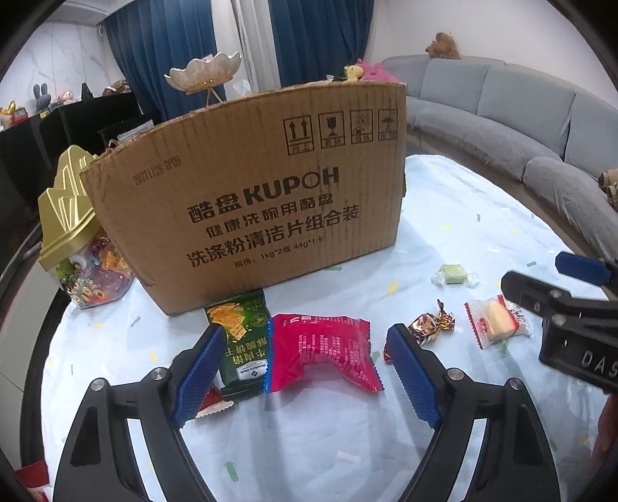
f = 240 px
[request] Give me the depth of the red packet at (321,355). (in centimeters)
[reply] 12.3 cm
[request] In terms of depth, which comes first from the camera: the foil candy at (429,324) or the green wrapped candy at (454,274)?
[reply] The foil candy
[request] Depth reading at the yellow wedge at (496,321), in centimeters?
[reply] 13.6 cm
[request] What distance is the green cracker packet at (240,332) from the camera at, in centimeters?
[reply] 16.2 cm
